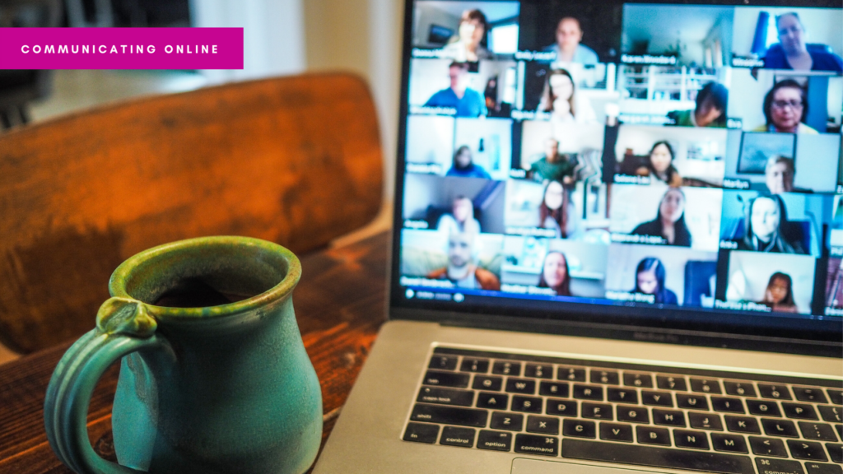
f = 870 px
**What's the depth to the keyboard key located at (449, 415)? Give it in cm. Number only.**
45.9

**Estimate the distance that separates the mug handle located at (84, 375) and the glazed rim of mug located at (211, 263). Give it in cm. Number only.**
9.5

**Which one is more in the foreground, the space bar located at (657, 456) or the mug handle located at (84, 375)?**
mug handle

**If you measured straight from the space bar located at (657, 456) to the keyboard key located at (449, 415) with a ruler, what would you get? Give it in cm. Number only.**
10.7

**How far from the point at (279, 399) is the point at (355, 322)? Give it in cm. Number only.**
19.8

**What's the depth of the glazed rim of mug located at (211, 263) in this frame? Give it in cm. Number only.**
42.1

